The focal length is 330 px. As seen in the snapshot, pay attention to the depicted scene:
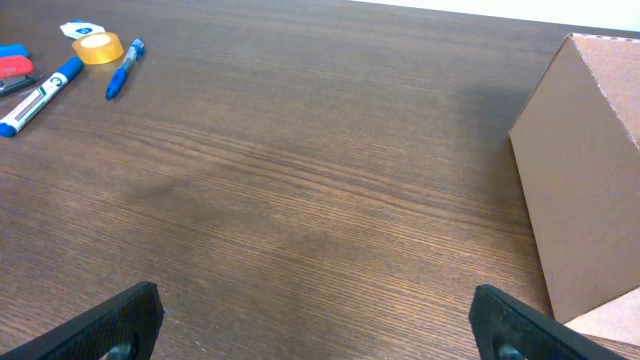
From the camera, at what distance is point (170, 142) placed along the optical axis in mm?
321

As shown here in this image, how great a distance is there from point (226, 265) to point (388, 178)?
0.153 metres

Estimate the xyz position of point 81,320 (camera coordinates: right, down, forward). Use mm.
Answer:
(-50, 30, 68)

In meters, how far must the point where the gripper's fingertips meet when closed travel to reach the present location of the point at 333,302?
0.131

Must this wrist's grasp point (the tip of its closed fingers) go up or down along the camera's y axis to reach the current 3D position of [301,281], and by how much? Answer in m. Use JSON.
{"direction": "down", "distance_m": 0.037}

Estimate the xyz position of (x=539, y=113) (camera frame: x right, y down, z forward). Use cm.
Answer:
(18.3, -5.4, 26.4)

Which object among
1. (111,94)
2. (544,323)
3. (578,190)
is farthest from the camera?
(111,94)

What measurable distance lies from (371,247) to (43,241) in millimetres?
252

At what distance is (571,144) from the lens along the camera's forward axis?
21.4 cm

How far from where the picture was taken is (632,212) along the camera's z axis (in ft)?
0.517

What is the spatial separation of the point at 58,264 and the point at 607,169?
0.361 meters

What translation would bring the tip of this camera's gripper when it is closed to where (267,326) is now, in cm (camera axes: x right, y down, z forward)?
(-3.1, 5.9, 11.1)

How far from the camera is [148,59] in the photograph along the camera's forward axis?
42.9 centimetres

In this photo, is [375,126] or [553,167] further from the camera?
[375,126]

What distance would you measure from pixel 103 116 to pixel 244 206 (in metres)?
0.211

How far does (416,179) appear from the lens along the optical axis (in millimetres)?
287

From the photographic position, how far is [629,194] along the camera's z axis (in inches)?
6.33

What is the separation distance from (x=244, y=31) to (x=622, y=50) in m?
0.432

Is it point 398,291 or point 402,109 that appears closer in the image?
point 398,291

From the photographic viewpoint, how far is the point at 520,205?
0.267 m

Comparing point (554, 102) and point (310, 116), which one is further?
point (310, 116)

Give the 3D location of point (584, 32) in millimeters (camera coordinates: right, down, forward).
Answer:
(391, -214, 470)

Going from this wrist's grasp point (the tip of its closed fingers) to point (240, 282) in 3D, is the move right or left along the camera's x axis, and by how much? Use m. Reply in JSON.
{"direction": "left", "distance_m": 0.053}

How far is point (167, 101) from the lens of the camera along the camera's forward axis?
36.7cm

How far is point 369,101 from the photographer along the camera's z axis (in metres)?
0.364

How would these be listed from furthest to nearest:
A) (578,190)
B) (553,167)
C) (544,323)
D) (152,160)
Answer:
(152,160)
(553,167)
(578,190)
(544,323)

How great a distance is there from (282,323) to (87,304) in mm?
133
